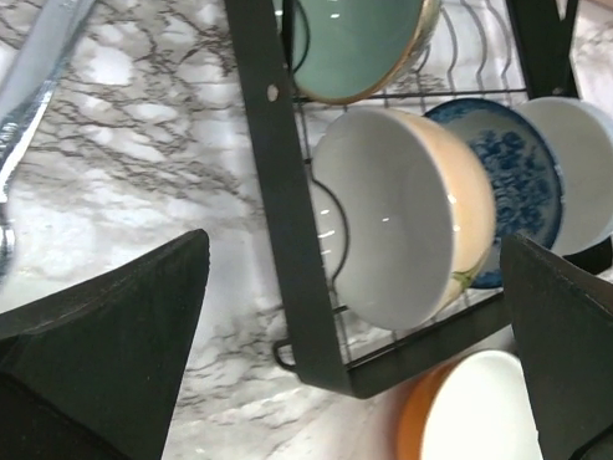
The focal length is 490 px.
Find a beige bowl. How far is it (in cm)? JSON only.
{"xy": [403, 219], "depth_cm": 28.0}
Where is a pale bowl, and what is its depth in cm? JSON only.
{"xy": [583, 177], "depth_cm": 34.3}
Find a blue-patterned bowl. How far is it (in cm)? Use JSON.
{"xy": [509, 182], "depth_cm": 32.8}
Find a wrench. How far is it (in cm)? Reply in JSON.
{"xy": [49, 40], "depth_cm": 23.3}
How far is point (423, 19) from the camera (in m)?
0.233
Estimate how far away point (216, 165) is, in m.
0.280
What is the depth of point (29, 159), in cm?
22.5
